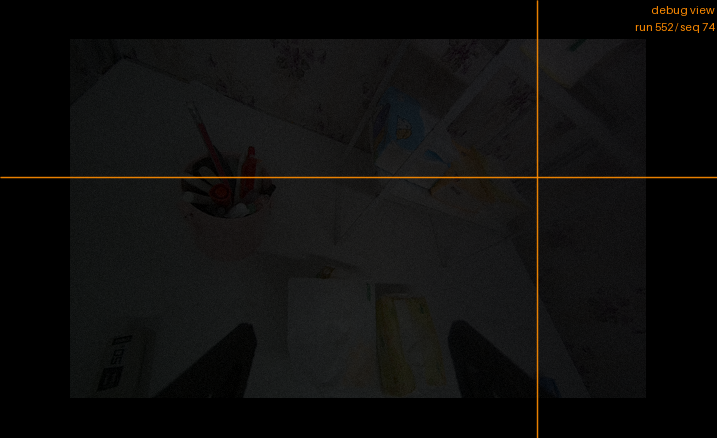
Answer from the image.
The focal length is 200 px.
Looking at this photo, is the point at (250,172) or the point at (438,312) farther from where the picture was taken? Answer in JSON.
{"value": "point at (438,312)"}
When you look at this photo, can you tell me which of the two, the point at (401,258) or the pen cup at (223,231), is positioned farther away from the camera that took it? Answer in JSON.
{"value": "point at (401,258)"}
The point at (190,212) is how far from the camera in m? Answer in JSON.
{"value_m": 0.208}
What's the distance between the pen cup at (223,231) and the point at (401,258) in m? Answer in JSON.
{"value_m": 0.344}
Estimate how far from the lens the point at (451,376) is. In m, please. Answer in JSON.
{"value_m": 0.375}
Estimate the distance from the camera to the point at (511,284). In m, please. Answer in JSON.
{"value_m": 0.610}
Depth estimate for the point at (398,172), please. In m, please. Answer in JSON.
{"value_m": 0.241}
